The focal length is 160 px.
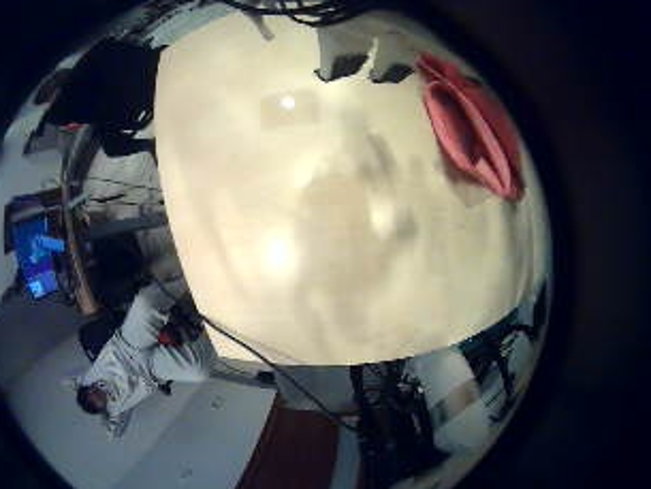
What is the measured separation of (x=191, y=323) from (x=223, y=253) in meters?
1.133

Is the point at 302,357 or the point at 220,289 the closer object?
the point at 220,289

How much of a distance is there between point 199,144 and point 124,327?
3.469 ft

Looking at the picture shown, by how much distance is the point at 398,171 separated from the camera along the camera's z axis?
0.173 m

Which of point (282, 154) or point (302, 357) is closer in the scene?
point (282, 154)

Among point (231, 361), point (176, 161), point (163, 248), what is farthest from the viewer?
point (231, 361)

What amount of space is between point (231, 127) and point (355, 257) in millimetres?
218

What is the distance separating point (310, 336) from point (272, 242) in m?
0.143

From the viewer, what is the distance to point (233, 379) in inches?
44.04

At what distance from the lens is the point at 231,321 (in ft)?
0.658

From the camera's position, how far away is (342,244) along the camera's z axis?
0.184 m

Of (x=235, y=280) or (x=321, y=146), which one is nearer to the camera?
(x=321, y=146)

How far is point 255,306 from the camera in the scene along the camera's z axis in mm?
196

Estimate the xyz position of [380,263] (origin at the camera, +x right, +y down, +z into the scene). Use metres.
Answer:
(0.065, 0.021, 0.189)

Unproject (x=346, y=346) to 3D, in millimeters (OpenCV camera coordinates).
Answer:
(40, 144, 210)

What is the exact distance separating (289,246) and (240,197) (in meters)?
0.085

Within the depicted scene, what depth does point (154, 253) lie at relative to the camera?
3.065ft

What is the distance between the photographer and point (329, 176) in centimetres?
17.1

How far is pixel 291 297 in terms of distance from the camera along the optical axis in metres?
0.194

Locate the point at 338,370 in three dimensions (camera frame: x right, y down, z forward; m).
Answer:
(0.069, 0.377, 0.415)

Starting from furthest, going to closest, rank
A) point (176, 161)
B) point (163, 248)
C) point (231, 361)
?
point (231, 361) > point (163, 248) > point (176, 161)

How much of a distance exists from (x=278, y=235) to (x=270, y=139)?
4.46 inches

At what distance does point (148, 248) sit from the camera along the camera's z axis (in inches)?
36.26
